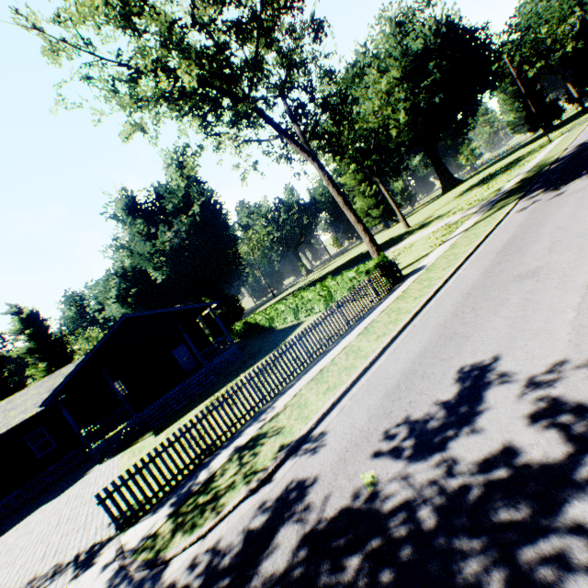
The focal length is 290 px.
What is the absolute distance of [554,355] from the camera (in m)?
4.84

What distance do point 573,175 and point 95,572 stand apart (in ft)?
79.7

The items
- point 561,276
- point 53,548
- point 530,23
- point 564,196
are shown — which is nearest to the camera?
point 561,276

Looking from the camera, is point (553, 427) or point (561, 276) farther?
point (561, 276)

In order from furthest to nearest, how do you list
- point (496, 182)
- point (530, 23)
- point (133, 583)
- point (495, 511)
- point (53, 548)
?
1. point (530, 23)
2. point (496, 182)
3. point (53, 548)
4. point (133, 583)
5. point (495, 511)

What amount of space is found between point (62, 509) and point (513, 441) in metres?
17.3

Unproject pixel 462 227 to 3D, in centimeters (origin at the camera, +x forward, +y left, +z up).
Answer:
(1891, -1084, 428)

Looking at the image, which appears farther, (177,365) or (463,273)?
(177,365)

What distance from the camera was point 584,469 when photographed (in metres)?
3.13

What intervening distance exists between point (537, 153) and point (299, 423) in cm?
4347

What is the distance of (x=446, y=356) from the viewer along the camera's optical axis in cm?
660

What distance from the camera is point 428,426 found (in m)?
4.99

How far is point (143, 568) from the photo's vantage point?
5.74 metres

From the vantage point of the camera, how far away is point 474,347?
20.7ft

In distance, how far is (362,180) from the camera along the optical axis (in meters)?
67.4

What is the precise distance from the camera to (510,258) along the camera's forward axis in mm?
9758

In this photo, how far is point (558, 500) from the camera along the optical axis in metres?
3.03

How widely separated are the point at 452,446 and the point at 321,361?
6620 millimetres

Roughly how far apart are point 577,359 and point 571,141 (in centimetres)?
3400

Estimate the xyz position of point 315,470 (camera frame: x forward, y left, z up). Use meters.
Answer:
(5.63, -0.41, -3.39)

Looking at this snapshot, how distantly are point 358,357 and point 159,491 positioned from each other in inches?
268

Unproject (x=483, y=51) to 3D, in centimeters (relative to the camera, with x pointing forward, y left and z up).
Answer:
(5425, -3501, 4467)

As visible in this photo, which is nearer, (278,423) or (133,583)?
(133,583)
